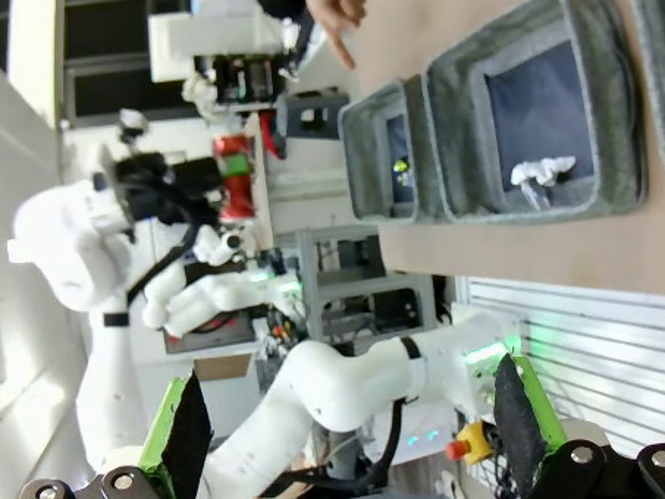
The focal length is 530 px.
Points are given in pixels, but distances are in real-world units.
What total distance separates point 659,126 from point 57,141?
230.96 inches

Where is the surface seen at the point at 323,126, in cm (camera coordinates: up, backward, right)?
(86.6, -374.4, -6.3)

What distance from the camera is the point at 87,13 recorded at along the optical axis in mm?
5038

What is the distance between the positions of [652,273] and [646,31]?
0.239 meters

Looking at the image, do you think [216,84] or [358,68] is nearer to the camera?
[358,68]

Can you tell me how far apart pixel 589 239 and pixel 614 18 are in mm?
244

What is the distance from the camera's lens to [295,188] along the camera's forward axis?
3.112m

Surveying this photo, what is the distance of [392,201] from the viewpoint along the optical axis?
1.037m

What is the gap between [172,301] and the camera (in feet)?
7.461

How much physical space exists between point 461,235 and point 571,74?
1.141 ft

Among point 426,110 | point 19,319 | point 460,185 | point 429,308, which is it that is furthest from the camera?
point 19,319

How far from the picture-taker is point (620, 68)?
44.6cm

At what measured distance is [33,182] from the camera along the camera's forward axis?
14.242ft

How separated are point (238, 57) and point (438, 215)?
434.6 centimetres

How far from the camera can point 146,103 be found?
5478 mm

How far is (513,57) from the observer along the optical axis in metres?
0.619

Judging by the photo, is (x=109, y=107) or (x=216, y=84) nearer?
(x=216, y=84)

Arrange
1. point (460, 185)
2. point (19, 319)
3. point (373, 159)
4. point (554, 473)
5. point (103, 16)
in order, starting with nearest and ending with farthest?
point (554, 473) → point (460, 185) → point (373, 159) → point (19, 319) → point (103, 16)

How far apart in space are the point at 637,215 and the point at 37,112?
560.9cm

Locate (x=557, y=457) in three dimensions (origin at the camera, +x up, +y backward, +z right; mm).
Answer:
(-42, -96, 45)

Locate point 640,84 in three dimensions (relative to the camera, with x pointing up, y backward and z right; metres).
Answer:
(0.158, -0.443, 0.298)

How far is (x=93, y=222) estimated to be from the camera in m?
0.692

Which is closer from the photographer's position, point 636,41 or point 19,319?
point 636,41
